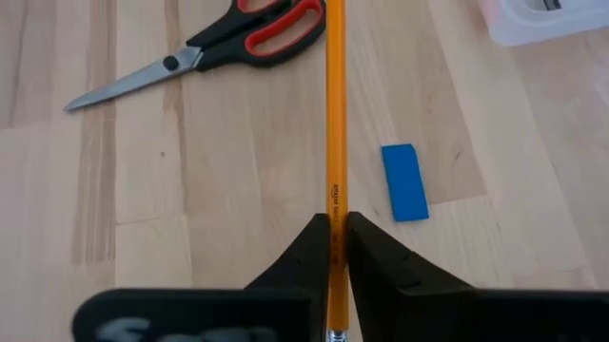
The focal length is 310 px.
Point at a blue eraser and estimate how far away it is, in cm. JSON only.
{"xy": [402, 171], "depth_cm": 19.3}
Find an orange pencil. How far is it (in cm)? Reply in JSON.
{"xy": [337, 203], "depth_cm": 10.2}
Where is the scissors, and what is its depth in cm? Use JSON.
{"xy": [223, 46], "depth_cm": 21.4}
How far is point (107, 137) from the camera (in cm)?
20.8
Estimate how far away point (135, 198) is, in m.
0.20
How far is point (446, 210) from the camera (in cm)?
19.0
